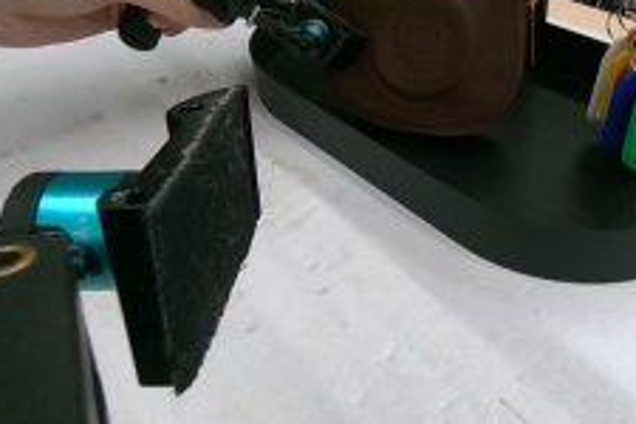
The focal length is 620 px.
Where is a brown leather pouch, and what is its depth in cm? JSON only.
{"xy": [439, 15], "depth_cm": 29.3}
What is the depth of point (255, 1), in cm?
29.2
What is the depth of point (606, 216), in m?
0.279
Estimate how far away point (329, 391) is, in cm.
21.7
